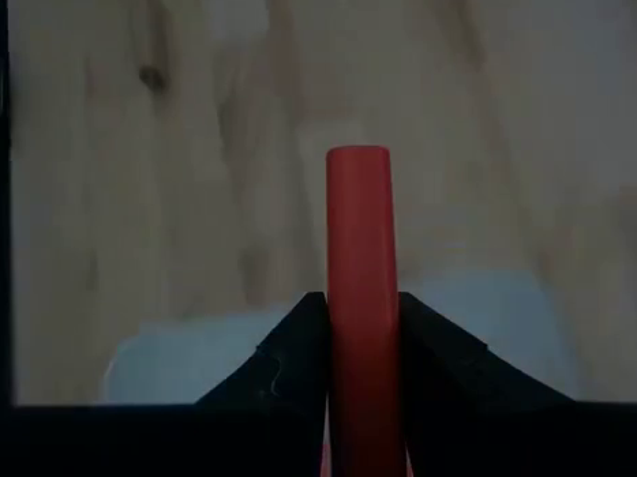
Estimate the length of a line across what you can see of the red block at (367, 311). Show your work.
Physical size ≈ 1.3 cm
Endpoints: (330, 313), (398, 310)
Size in the image = √((398 - 330)² + (313 - 310)²) = 68 px
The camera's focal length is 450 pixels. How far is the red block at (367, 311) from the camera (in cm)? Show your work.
Distance from the camera = focal length · physical size / size in the image = 450 · 1.3 / 68 = 8.6 cm
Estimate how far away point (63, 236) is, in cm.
29.3
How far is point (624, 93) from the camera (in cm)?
30.1
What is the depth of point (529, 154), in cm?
29.3
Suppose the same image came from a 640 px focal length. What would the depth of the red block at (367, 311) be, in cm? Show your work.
Distance from the camera = focal length · physical size / size in the image = 640 · 1.3 / 68 = 12.2 cm
